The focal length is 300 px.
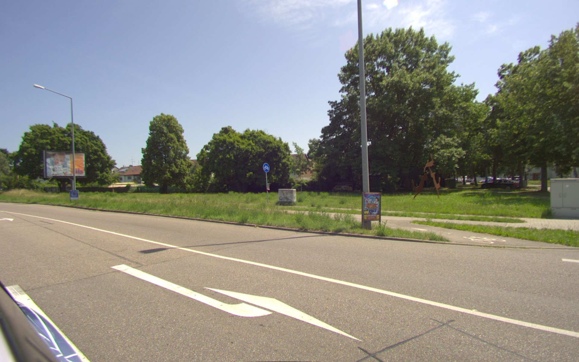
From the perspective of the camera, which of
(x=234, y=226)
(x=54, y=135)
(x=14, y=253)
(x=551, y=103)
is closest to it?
(x=14, y=253)

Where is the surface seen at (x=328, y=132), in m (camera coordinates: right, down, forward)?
(5.92, -6.23, 41.06)

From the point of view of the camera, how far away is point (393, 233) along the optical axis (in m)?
8.60

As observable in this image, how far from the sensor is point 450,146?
35131mm

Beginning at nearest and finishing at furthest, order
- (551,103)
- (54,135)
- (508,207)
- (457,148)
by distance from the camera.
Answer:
1. (508,207)
2. (551,103)
3. (457,148)
4. (54,135)

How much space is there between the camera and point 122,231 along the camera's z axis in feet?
34.7

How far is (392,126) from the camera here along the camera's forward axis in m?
37.7

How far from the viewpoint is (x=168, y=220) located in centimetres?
1447

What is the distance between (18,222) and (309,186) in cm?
4287

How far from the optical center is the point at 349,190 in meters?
50.5

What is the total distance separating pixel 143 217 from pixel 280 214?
25.4 ft

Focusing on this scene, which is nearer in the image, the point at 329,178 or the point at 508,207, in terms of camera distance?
the point at 508,207

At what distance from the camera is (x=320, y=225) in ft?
34.6

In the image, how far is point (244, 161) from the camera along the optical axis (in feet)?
151

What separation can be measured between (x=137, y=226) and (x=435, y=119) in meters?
39.4

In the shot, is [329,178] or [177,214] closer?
[177,214]

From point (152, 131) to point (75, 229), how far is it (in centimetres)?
4837

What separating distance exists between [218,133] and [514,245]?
4780 centimetres

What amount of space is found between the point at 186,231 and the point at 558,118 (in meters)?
20.4

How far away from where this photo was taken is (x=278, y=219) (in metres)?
11.9

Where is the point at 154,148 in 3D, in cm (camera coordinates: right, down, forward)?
(-2420, -571, 5570)

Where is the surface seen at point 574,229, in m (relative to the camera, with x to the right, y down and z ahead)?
(8.58, 1.41, 8.91)

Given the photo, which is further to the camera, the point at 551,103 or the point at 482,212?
the point at 551,103
